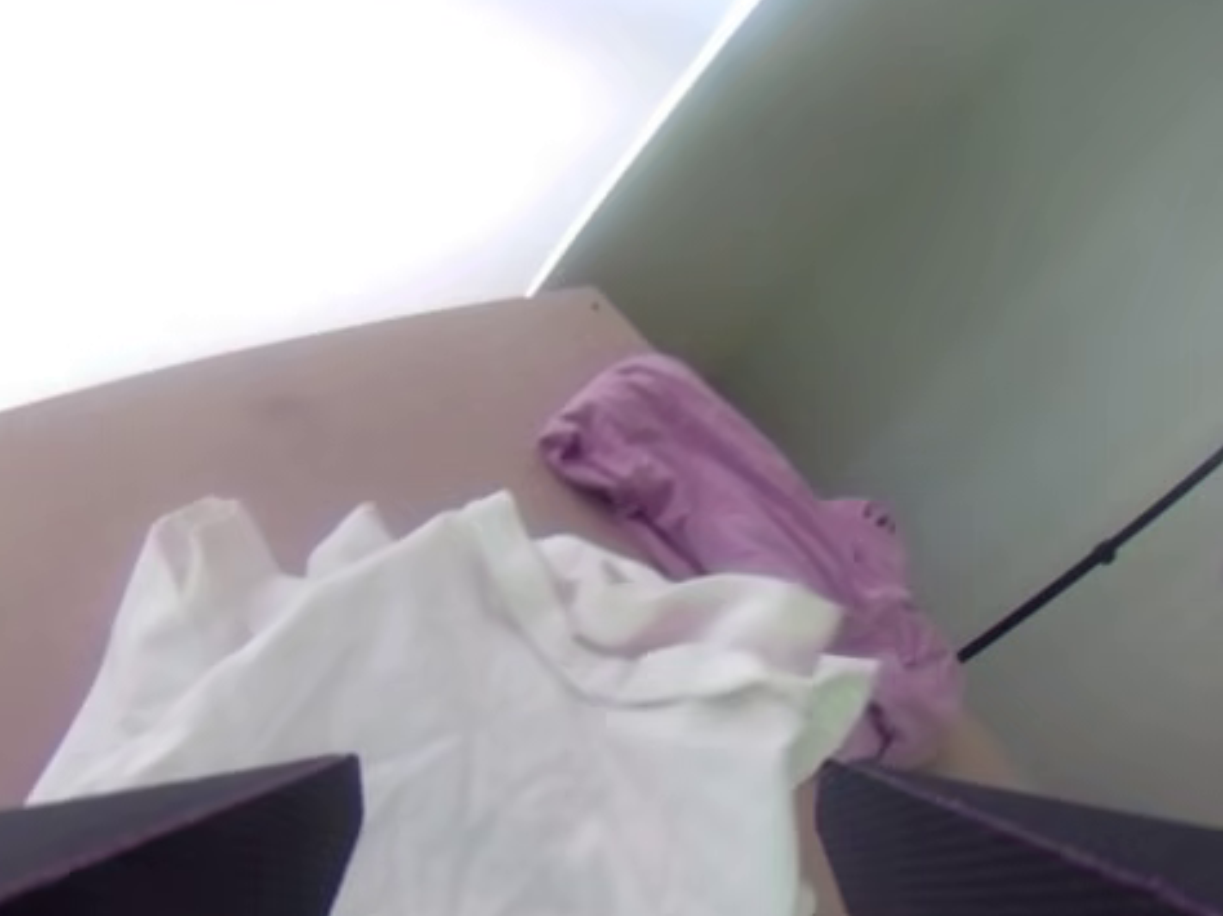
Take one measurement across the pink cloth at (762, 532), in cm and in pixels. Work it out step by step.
Actual size ~ 28.7 cm
Edge pixels: (601, 371), (951, 721)
Size in pixels = sqrt((951 - 601)**2 + (721 - 371)**2) = 495 px
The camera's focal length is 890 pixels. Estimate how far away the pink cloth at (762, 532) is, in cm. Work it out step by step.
Distance from the camera = focal length * actual size / size in pixels = 890 * 28.7 / 495 = 51.6 cm
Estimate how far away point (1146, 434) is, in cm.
142.3
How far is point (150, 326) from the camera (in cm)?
61.3
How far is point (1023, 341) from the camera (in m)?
1.524
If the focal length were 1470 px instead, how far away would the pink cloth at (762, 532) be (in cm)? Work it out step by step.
Distance from the camera = focal length * actual size / size in pixels = 1470 * 28.7 / 495 = 85.2 cm
